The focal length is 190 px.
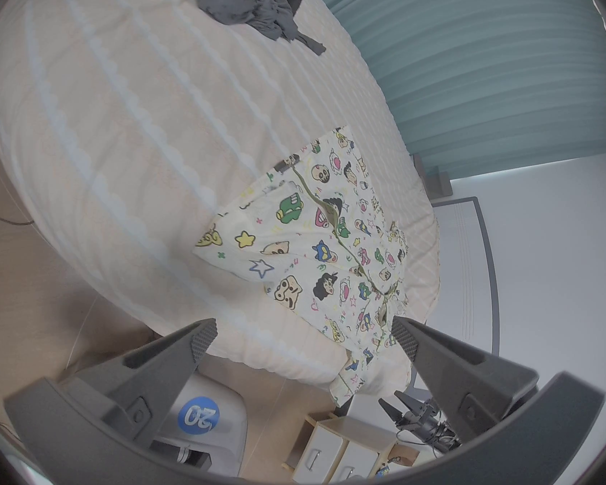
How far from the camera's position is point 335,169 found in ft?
1.222

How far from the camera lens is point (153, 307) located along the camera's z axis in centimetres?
15.9

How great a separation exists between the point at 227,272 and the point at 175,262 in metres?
0.057

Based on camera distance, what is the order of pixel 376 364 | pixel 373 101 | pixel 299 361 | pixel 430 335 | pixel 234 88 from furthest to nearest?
pixel 373 101, pixel 376 364, pixel 299 361, pixel 234 88, pixel 430 335

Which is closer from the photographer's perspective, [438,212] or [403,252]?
[403,252]

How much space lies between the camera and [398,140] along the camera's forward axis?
3.185 feet

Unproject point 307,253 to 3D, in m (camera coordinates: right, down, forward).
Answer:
(0.006, 0.017, 0.286)

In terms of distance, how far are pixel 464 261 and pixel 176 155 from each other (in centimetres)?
145.9

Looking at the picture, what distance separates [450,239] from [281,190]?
4.655 feet

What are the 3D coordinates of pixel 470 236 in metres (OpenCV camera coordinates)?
(1.187, -0.026, 1.044)

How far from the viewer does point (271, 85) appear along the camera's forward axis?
10.35 inches

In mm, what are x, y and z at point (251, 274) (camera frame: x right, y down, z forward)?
(-53, 34, 189)

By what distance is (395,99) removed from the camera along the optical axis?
3.673ft

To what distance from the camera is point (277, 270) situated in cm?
21.2

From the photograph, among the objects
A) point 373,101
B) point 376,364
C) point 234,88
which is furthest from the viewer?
point 373,101

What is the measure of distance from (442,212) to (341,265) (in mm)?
1486

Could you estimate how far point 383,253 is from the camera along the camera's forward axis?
1.630 ft

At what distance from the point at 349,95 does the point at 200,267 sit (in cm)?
68.3

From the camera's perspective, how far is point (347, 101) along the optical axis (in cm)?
48.9

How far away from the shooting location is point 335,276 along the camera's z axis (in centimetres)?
34.1

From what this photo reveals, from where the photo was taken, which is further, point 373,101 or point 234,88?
point 373,101

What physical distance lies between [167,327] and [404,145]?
57.27 inches

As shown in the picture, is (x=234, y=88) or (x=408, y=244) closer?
(x=234, y=88)
